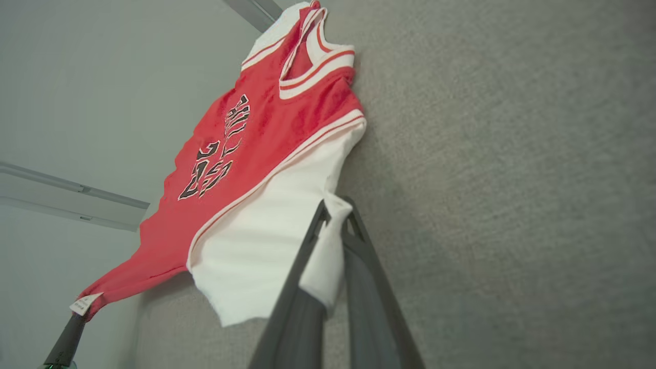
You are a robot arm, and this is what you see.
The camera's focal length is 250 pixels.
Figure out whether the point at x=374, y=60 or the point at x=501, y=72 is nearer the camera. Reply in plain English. For the point at x=501, y=72 versus the point at x=374, y=60, closer to the camera is the point at x=501, y=72.
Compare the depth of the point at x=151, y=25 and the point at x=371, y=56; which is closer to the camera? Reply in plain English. Out of the point at x=151, y=25 and the point at x=371, y=56, closest to the camera is the point at x=371, y=56.
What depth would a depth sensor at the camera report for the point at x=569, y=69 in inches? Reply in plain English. From the viewpoint of this photo, the point at x=569, y=69 is 4.2 in away.
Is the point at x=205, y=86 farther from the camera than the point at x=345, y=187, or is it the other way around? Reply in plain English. Between the point at x=205, y=86 and the point at x=345, y=187, the more distant from the lens is the point at x=205, y=86.
